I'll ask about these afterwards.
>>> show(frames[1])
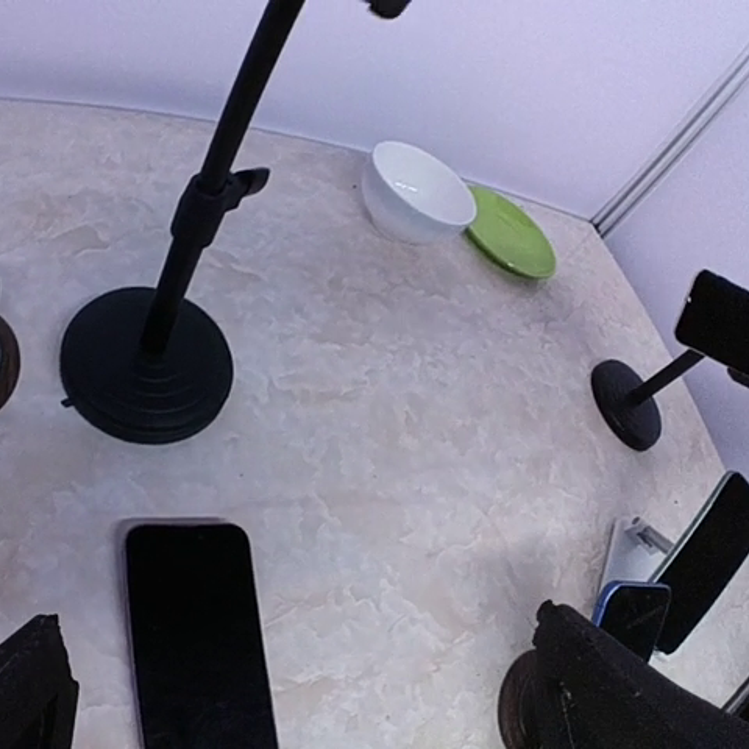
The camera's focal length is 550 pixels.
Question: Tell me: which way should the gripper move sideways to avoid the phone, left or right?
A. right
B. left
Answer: A. right

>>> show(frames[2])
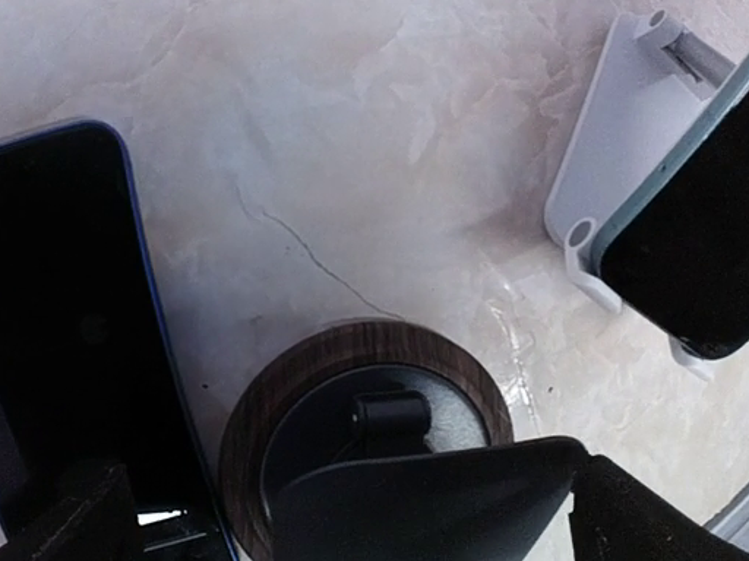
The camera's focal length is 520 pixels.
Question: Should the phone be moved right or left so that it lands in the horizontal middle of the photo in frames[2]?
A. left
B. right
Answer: B. right

